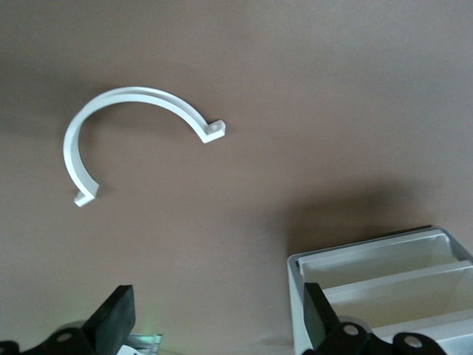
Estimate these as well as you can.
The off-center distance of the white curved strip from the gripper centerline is 93 mm to the left.
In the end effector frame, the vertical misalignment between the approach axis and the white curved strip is 137 mm up.
